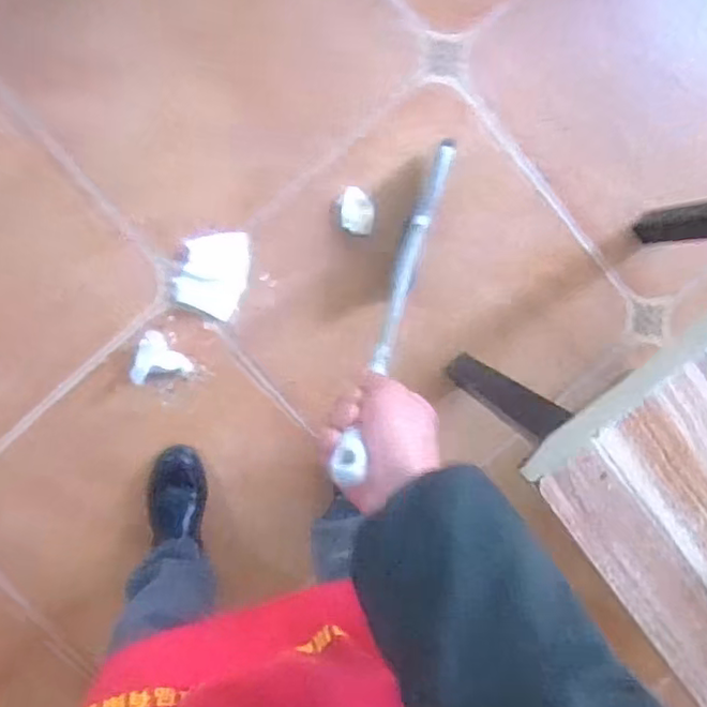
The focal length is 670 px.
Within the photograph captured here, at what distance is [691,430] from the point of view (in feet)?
1.675

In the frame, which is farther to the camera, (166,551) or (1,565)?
(1,565)

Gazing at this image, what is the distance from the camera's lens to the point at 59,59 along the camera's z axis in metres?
1.142

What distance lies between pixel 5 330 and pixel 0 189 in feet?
0.831

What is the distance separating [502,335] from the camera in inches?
49.23

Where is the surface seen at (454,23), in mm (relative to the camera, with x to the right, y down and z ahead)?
(174, -566, 1157)

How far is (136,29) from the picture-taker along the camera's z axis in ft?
3.639

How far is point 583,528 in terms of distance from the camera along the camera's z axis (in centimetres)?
51.6

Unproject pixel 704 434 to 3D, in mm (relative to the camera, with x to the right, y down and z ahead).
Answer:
(266, 61, 512)

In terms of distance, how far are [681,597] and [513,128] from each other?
0.927m

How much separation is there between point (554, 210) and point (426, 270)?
0.249m

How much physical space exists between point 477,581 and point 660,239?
107.8 centimetres

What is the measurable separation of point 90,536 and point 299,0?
1.021 meters

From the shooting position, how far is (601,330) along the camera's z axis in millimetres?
1233

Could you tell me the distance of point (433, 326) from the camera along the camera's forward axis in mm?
1239

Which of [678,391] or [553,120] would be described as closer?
[678,391]

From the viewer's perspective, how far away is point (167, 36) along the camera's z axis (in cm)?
111.5

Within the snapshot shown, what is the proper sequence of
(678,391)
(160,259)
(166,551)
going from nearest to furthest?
(678,391)
(166,551)
(160,259)

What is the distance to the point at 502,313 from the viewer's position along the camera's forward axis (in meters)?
1.244

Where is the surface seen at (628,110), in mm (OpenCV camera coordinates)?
(501, -442, 1231)

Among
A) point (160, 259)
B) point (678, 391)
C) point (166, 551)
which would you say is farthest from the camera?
point (160, 259)

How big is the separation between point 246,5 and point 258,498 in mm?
868

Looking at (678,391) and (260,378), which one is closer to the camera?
(678,391)
